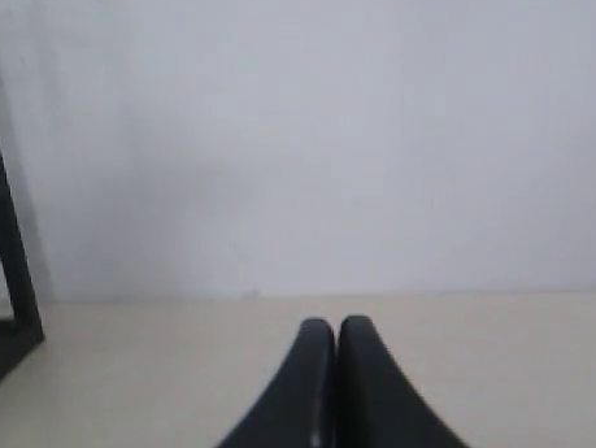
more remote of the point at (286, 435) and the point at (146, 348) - The point at (146, 348).
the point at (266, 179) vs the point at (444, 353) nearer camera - The point at (444, 353).
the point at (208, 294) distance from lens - 755 mm.
